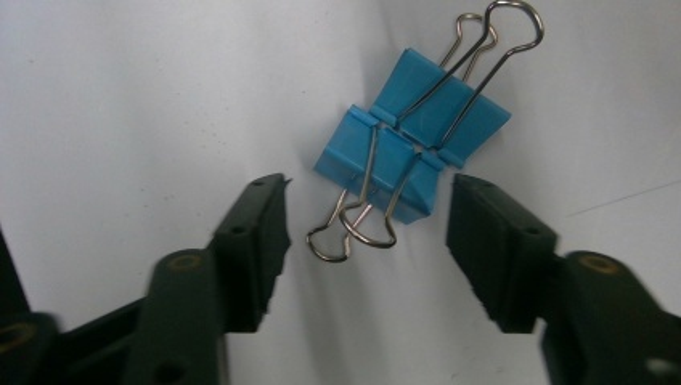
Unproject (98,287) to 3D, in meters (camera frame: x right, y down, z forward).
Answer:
(-0.092, 0.036, 0.132)

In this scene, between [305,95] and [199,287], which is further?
[305,95]

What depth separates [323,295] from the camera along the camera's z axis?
0.459 feet

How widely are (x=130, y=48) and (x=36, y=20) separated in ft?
0.11

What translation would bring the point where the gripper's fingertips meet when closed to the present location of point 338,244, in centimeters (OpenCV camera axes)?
(-1.0, 1.4, 2.7)

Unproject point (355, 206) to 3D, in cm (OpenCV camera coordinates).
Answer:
(0.6, 0.5, 13.5)

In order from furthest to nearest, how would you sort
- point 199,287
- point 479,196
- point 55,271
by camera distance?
point 55,271 → point 479,196 → point 199,287

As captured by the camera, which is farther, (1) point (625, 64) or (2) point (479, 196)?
(1) point (625, 64)

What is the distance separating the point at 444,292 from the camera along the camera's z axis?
0.472 feet

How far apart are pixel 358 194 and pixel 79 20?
12.0 cm

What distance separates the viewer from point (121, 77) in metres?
0.13

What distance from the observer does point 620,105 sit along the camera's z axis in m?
0.14

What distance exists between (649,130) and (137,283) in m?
0.22

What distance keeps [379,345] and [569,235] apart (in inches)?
3.63

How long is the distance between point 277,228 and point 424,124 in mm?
69

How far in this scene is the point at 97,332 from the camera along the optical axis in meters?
0.06

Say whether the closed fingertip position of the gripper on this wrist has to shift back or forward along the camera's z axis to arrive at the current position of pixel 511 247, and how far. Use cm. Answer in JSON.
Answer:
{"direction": "back", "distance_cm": 3.9}

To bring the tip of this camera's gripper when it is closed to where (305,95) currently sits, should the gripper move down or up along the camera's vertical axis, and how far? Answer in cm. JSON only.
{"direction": "up", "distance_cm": 4.4}

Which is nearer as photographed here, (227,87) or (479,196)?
(479,196)

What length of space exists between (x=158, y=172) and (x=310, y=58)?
0.237 feet

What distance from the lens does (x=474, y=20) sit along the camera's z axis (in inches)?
5.46

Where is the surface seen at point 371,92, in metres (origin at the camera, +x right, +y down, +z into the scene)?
(0.013, -0.039, 0.137)

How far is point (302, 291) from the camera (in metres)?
0.14

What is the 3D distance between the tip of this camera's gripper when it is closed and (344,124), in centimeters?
3.3

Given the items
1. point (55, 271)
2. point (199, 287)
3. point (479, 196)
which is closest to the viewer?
point (199, 287)

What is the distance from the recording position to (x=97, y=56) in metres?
0.13

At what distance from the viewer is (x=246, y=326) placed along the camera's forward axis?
7.6cm
